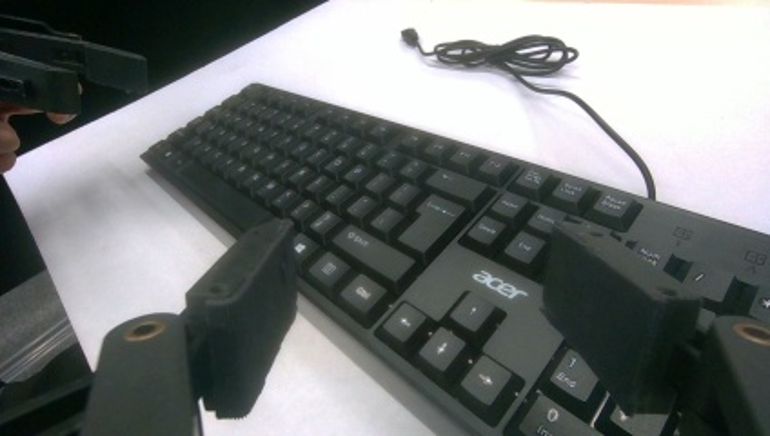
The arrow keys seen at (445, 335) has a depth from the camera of 15 centimeters.
